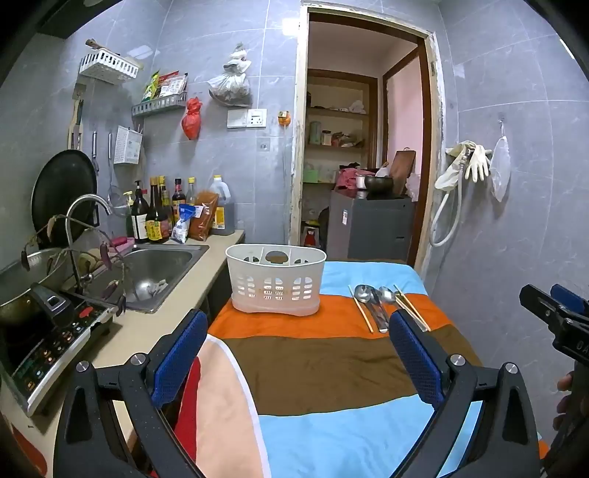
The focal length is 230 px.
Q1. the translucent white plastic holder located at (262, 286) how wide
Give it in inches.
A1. 7.0 in

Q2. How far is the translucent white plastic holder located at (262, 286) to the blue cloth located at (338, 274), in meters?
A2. 0.262 m

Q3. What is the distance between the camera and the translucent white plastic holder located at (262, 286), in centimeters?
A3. 41.9 cm

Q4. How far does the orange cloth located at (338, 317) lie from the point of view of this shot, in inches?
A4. 17.9 in

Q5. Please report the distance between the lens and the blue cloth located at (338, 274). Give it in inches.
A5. 24.0 in

